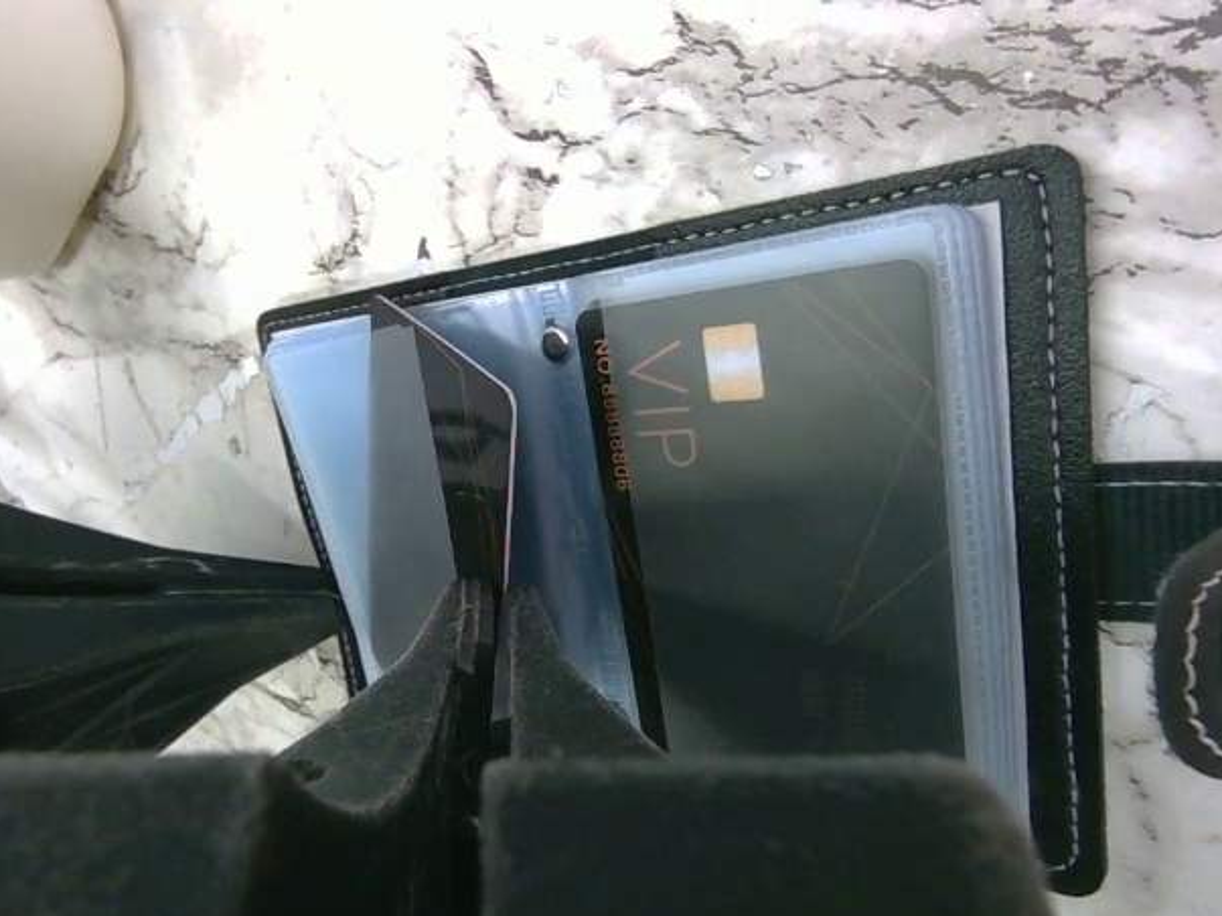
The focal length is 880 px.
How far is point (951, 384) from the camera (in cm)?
11.7
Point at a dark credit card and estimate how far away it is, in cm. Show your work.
Pixel: (762, 384)
Edges: (616, 555), (945, 505)
Size in pixels = √((945 − 616)² + (555 − 505)²) = 333 px
True size ≈ 5.3 cm
Distance from the camera = focal length × true size ÷ size in pixels = 880 × 5.3 ÷ 333 = 14.0 cm
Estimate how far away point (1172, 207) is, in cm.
10.2
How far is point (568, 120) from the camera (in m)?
0.146
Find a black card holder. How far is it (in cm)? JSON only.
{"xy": [1150, 538], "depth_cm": 11.1}
